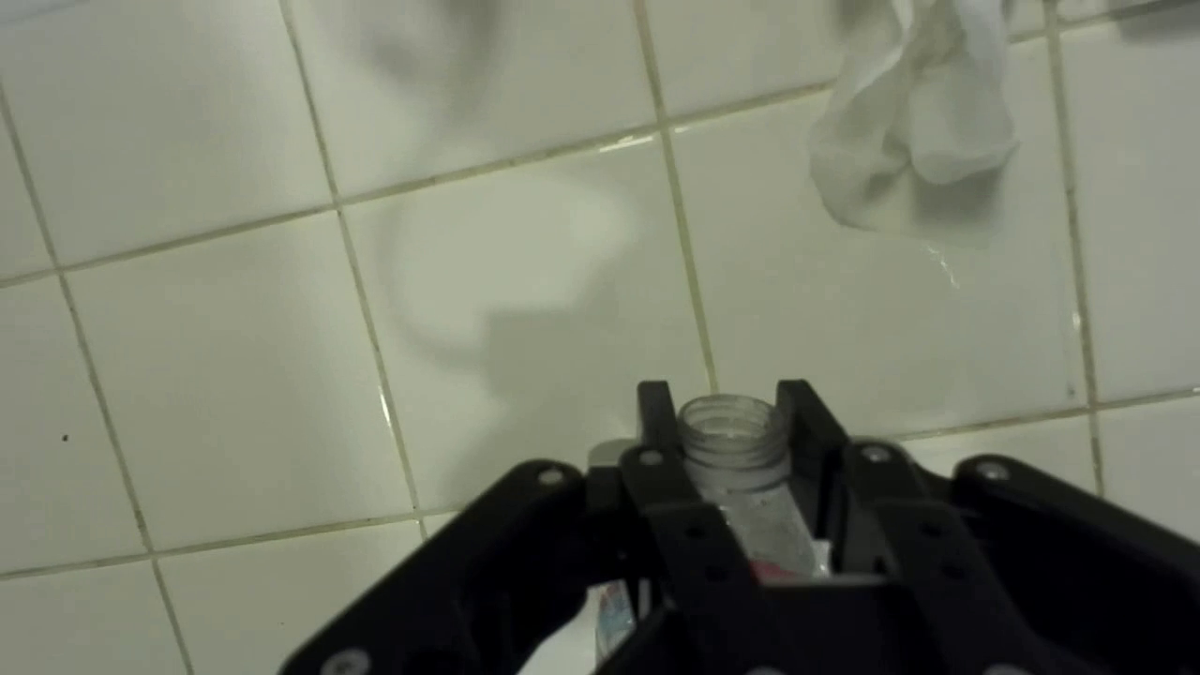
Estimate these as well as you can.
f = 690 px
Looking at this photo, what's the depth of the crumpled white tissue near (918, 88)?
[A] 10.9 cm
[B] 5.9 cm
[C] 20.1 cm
[C] 20.1 cm
